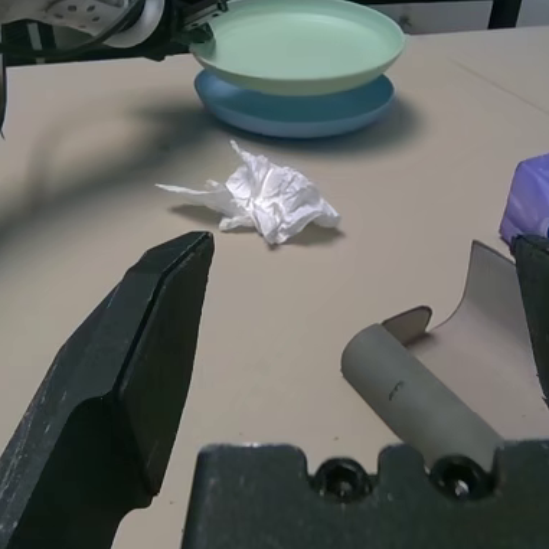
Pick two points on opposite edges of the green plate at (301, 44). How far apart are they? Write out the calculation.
True size: about 17.6 cm
Edges: (202, 44), (404, 44)
Size in the image = 404 - 202 = 202 px
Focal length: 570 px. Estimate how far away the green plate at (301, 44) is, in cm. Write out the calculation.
Depth = focal length * true size / size in the image = 570 * 17.6 / 202 = 49.7 cm
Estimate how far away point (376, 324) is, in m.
0.27
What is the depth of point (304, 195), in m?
0.36
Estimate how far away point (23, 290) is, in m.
0.30
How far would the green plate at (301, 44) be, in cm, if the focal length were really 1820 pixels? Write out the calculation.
Depth = focal length * true size / size in the image = 1820 * 17.6 / 202 = 158.6 cm
